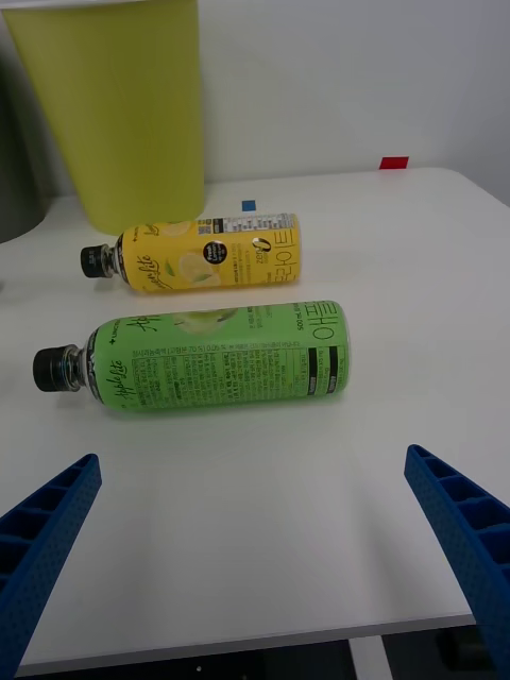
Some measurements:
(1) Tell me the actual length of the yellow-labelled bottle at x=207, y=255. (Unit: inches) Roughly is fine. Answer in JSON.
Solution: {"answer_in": 8}
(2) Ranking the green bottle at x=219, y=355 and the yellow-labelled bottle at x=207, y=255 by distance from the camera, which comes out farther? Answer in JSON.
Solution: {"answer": "yellow-labelled bottle"}
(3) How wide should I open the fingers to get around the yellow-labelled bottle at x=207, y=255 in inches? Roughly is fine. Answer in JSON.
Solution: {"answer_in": 2}
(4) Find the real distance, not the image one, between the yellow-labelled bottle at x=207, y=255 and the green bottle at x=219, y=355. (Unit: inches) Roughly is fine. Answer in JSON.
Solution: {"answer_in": 6}
